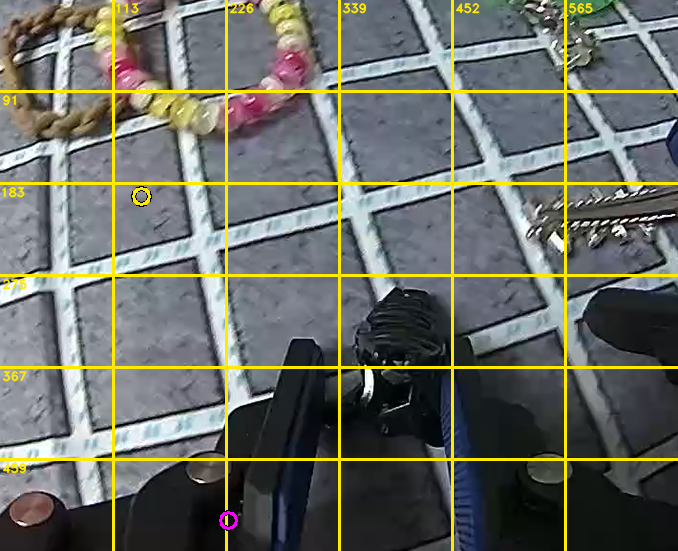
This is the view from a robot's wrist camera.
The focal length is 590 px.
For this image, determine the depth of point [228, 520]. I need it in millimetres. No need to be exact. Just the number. 75
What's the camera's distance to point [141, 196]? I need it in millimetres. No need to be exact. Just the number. 151
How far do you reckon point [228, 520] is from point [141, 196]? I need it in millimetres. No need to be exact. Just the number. 100
